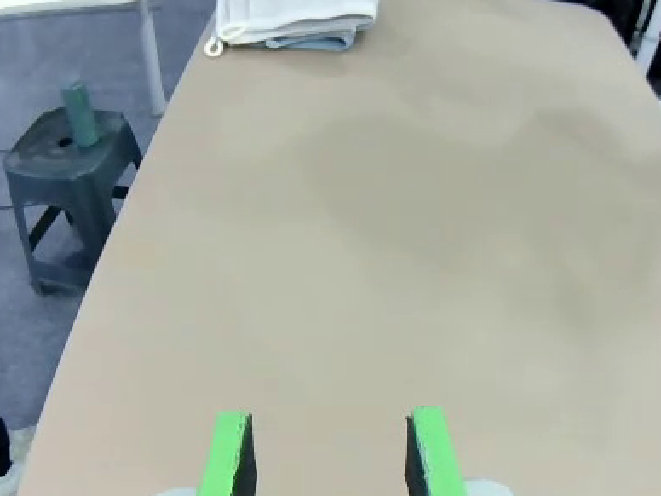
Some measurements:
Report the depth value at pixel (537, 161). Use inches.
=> about 24.0 inches
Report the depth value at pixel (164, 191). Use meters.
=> about 0.558 meters
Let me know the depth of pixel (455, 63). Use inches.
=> about 29.1 inches
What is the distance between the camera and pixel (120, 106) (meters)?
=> about 2.202 meters
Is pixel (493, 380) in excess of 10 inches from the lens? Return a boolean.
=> true
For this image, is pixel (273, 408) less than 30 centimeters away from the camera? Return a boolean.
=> false
